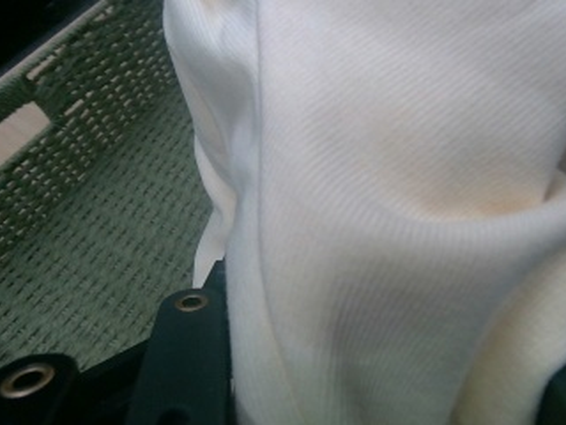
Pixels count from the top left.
pixel of the cloth: (414, 204)
